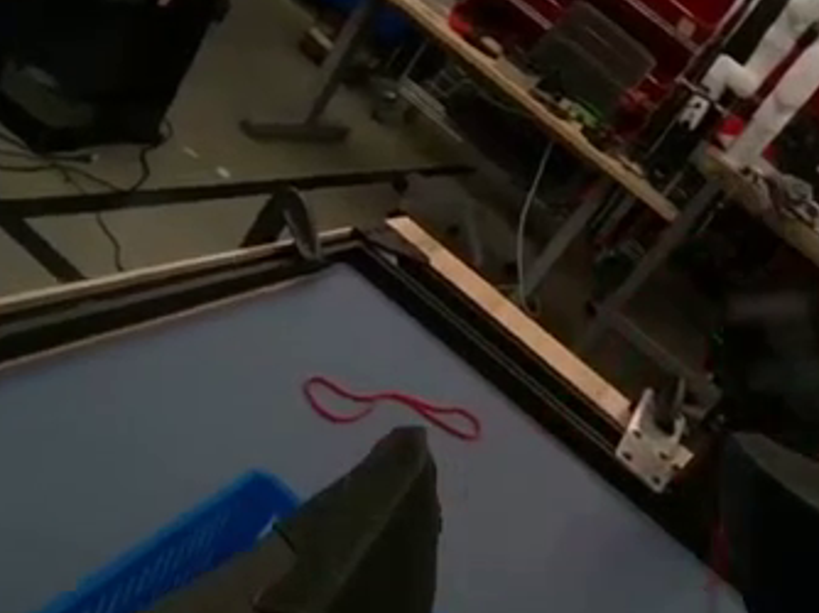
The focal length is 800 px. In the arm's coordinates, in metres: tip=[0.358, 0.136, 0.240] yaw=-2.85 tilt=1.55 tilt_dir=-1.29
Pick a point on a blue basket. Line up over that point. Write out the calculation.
Blue basket: pixel (226, 523)
Going straight down, the gripper lands: below the picture
Gap right in the picture ≈ -0.029 m
Gap up in the picture ≈ 0.181 m
Picture right, in the arm's axes = (cos(yaw), sin(yaw)) = (cos(-2.85), sin(-2.85)) = (-0.958, -0.287)
Picture up, in the arm's axes = (-sin(yaw), cos(yaw)) = (0.287, -0.958)
Move = gap right * picture right + gap up * picture up = -0.029 * (-0.958, -0.287) + 0.181 * (0.287, -0.958) = (0.080, -0.165) m
New position = tip + move = (0.358, 0.136) + (0.080, -0.165) = (0.438, -0.029) m
Distance to move = sqrt(0.080^2 + (-0.165)^2) = 0.183 m
Lined up already (within 0.02 m)? 0.183 >= 0.02, so no
